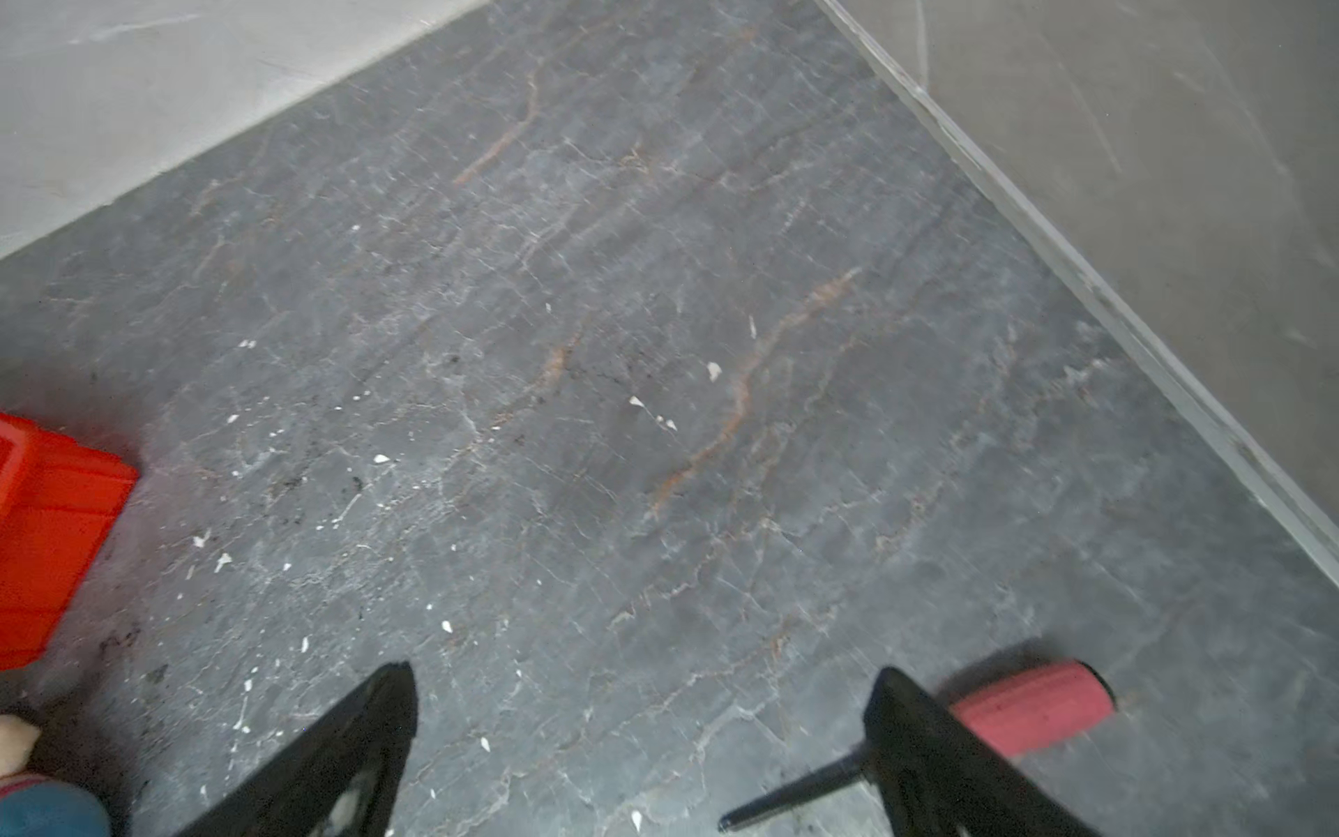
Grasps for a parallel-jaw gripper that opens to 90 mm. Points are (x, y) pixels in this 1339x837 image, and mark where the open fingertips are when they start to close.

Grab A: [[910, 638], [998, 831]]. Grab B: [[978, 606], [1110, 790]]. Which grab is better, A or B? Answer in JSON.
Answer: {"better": "B", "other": "slips"}

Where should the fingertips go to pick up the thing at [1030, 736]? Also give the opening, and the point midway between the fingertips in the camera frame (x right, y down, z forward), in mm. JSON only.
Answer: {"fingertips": [[993, 641], [1061, 765]], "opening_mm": 45, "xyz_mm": [160, 111, 195]}

